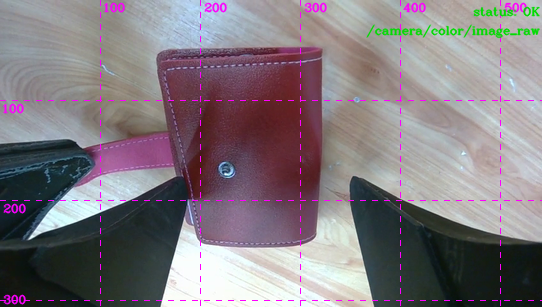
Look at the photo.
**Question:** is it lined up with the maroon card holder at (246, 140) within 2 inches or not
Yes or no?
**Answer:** yes

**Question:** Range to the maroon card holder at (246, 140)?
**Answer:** 5.0 inches

